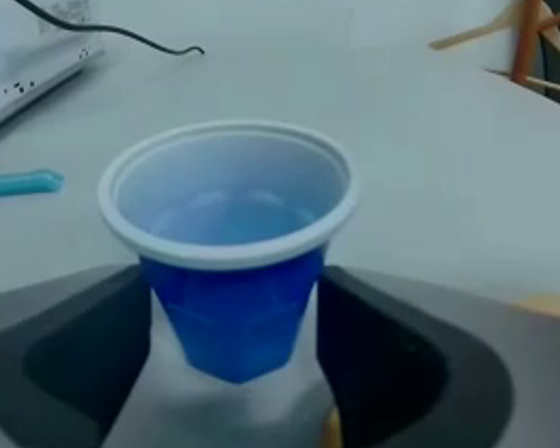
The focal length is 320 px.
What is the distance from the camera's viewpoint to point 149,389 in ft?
0.400

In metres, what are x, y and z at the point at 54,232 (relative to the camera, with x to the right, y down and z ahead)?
(-0.135, 0.013, 0.176)

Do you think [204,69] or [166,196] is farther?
[204,69]

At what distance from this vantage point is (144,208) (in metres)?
0.097

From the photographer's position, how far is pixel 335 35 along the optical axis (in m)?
0.643

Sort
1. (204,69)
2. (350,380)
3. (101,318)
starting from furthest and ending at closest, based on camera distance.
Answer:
1. (204,69)
2. (350,380)
3. (101,318)

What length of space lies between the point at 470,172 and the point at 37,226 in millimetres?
308

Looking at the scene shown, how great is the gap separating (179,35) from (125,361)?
2.275ft

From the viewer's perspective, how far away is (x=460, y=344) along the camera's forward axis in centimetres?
6.2

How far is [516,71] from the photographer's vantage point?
1.648 feet

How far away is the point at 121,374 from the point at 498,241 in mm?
198

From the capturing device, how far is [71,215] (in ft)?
0.617

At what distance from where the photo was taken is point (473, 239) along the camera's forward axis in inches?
7.34

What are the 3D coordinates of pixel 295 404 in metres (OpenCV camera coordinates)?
(0.007, 0.067, 0.123)

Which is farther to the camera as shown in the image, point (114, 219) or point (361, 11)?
point (361, 11)

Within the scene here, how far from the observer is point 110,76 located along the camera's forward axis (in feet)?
1.364

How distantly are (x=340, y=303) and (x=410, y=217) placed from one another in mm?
128

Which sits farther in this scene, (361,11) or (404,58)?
(361,11)

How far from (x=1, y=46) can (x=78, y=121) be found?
0.112 meters

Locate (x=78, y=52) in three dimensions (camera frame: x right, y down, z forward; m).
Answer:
(-0.290, -0.229, 0.360)

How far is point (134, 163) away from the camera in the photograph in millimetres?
92

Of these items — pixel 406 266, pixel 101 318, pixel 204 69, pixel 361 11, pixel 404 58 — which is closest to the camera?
pixel 101 318

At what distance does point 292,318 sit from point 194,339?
3.4 cm
